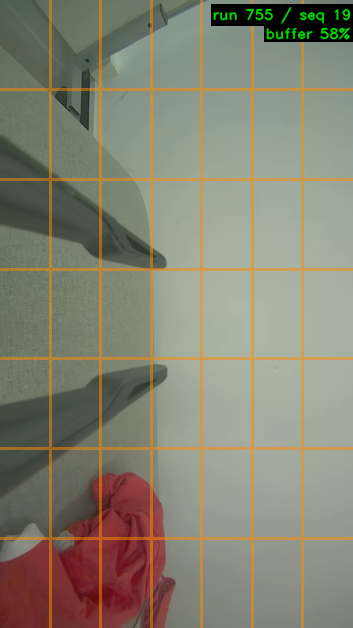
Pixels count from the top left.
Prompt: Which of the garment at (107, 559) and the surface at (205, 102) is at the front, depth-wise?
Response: the garment at (107, 559)

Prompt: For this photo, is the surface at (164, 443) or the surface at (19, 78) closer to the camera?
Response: The surface at (19, 78).

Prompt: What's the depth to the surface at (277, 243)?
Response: I'd estimate 58.8 centimetres.

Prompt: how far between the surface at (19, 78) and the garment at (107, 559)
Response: Straight line: 52.9 centimetres.

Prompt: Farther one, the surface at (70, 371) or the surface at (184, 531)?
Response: The surface at (184, 531) lies farther out.

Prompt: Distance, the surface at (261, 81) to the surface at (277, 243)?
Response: Approximately 46.1 centimetres.

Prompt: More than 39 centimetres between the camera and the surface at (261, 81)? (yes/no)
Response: Yes.

